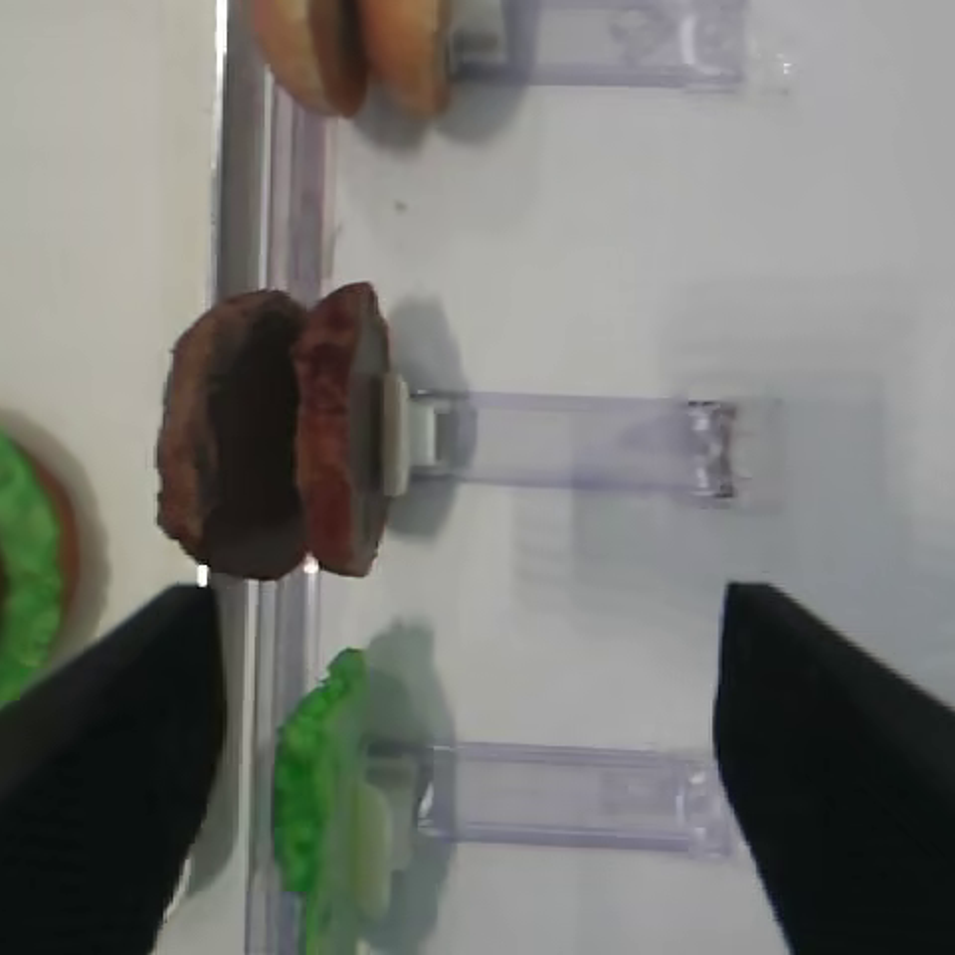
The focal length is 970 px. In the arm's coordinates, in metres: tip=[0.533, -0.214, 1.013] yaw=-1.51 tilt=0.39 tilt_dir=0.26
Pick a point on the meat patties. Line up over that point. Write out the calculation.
Meat patties: pixel (269, 436)
Going straight down, the gripper lands at: (515, 521)
Offset right in the picture ≈ -0.074 m
Offset up in the picture ≈ 0.030 m
Picture right, in the arm's axes = (cos(yaw), sin(yaw)) = (cos(-1.51), sin(-1.51)) = (0.061, -0.998)
Picture up, in the arm's axes = (-sin(yaw), cos(yaw)) = (0.998, 0.061)
Move = offset right × picture right + offset up × picture up = -0.074 × (0.061, -0.998) + 0.030 × (0.998, 0.061) = (0.025, 0.076) m
Target = tip + move = (0.533, -0.214) + (0.025, 0.076) = (0.558, -0.138) m
Distance to move = √(0.025² + 0.076²) = 0.080 m
Lined up to begin with (within 0.02 m)? 0.080 ≥ 0.02, so no
